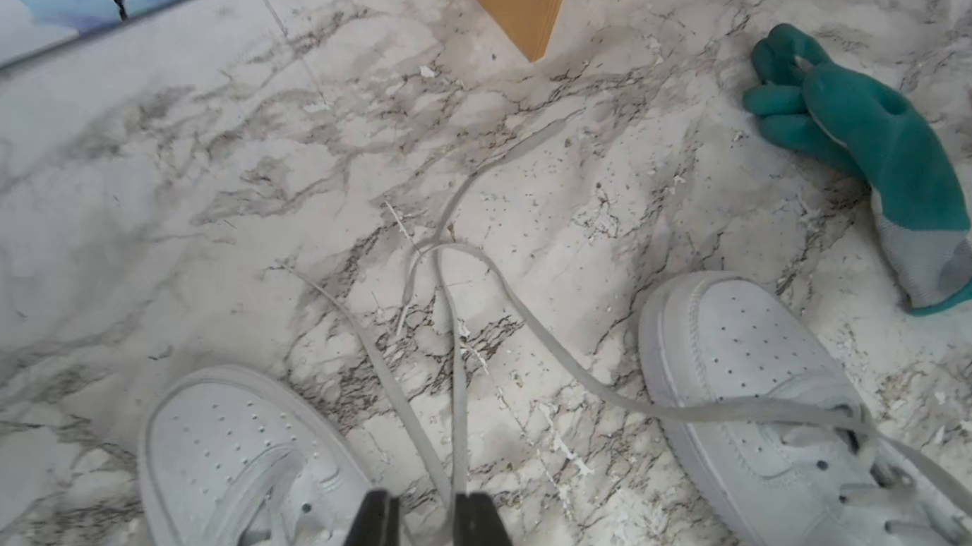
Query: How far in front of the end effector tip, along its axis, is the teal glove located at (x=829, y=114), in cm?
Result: 25.4 cm
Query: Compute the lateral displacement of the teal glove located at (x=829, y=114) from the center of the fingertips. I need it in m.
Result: 0.268 m to the right
